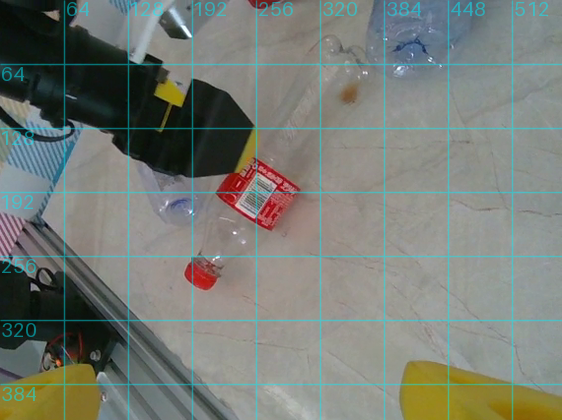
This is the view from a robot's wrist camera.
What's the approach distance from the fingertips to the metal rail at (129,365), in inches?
10.3

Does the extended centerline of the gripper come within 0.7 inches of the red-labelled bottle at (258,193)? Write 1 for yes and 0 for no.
0

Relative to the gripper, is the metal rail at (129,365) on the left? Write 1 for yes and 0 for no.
1

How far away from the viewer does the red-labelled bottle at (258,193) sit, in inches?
12.5

